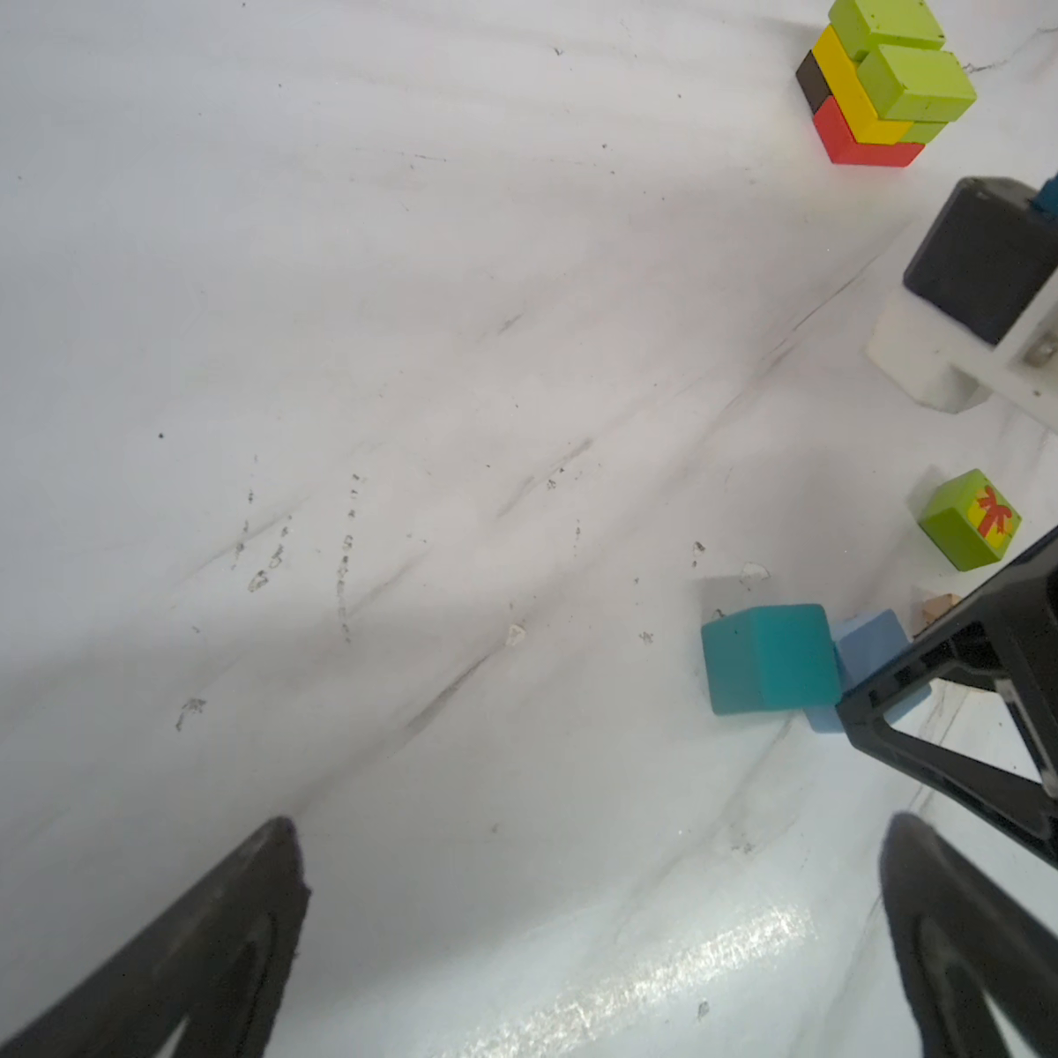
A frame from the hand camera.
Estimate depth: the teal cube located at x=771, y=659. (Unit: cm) ~18.3 cm
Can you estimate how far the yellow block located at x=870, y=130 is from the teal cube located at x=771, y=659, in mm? ~276 mm
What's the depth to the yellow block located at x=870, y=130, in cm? ~31.0 cm
